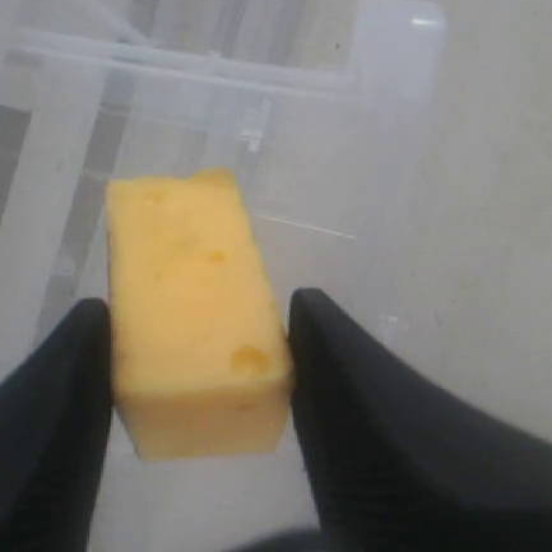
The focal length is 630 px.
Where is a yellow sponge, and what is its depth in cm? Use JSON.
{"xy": [190, 309], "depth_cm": 12.4}
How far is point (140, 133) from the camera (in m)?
0.271
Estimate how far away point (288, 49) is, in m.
0.378
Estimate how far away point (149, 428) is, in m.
0.119
